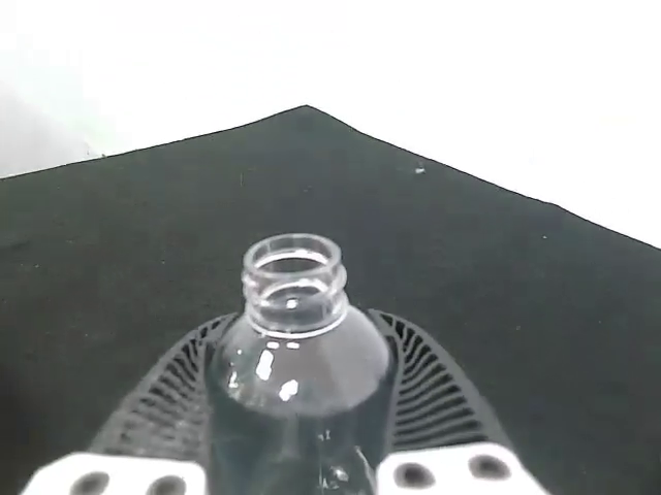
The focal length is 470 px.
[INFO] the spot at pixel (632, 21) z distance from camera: 31.7 centimeters
